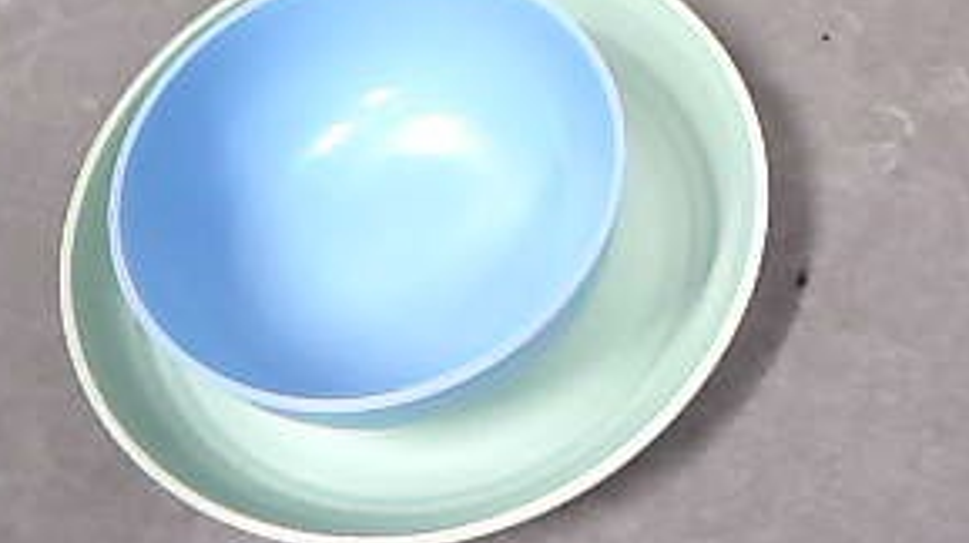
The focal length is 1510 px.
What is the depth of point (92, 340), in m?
0.422
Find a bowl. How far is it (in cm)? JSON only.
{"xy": [363, 182], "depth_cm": 45.4}
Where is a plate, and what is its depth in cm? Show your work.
Position in the image: (655, 333)
Edge pixels: (62, 239), (766, 239)
Apparent span = 766 - 62 = 704 px
Actual span ≈ 20.0 cm
Depth = focal length * actual span / apparent span = 1510 * 20.0 / 704 = 42.9 cm
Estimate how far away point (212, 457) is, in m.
0.411
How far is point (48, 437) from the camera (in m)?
0.433
